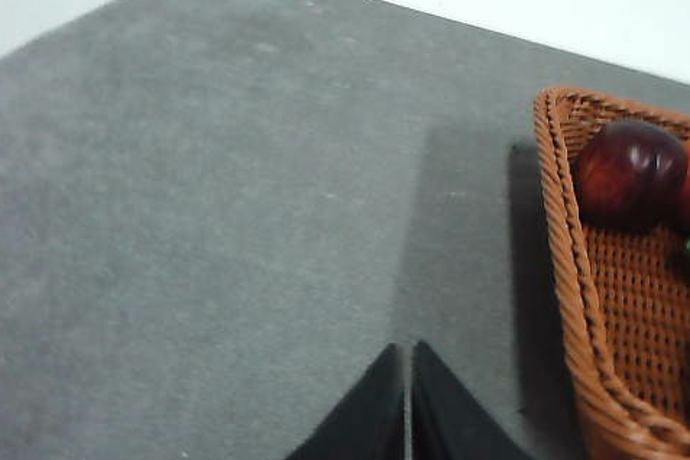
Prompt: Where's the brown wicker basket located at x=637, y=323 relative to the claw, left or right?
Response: right

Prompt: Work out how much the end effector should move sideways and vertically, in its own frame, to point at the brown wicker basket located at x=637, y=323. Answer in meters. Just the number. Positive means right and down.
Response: (0.111, 0.097)

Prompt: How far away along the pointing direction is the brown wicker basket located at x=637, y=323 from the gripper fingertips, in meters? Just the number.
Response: 0.178

